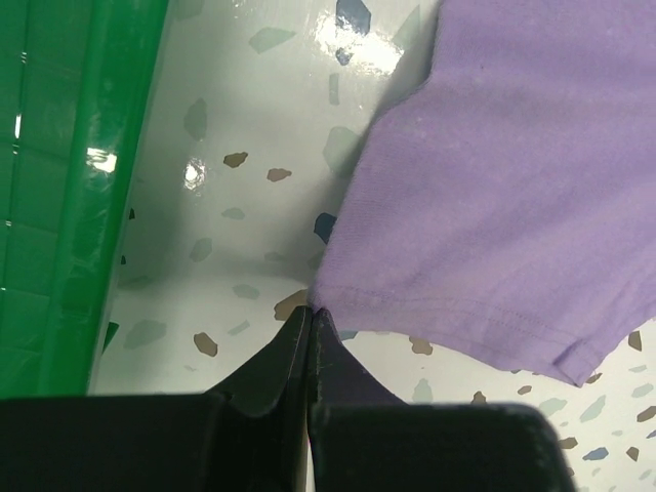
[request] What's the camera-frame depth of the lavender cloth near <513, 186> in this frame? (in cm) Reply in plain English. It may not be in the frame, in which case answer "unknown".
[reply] It's about 16.4 cm away.
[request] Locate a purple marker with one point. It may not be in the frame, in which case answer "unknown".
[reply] unknown
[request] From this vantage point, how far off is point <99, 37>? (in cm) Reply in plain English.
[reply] Approximately 7.1 cm.
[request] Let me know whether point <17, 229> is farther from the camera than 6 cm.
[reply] Yes
